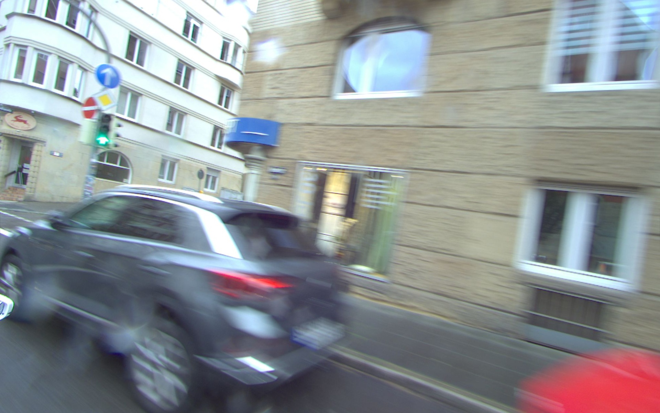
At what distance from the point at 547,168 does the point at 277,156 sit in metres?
5.35

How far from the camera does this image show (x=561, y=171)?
202 inches

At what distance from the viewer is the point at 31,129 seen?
16877mm

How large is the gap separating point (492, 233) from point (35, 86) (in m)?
21.5

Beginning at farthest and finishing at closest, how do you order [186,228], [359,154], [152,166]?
[152,166] → [359,154] → [186,228]

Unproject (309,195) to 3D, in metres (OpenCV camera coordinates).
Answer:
(-0.53, -0.47, 8.02)

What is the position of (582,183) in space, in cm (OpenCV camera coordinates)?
(380, -46, 514)

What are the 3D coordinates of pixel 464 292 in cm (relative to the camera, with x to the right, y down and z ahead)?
(221, 123, 565)

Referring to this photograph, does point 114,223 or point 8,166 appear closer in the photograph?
point 114,223

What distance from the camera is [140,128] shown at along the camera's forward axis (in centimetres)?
2134

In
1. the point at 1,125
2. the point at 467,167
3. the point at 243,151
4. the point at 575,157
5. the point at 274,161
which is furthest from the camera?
the point at 1,125

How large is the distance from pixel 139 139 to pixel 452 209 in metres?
21.5

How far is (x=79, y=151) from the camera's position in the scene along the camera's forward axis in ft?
61.3

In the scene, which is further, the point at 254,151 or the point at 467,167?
the point at 254,151

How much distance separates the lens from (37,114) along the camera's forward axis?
1706 centimetres

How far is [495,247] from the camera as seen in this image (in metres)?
5.51

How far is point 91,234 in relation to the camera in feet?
10.1

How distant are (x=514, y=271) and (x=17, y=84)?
869 inches

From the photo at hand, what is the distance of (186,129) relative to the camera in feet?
79.3

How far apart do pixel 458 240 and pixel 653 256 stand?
8.11ft

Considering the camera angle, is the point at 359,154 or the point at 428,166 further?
the point at 359,154

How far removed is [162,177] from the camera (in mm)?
23458

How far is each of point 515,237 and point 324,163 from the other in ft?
12.7
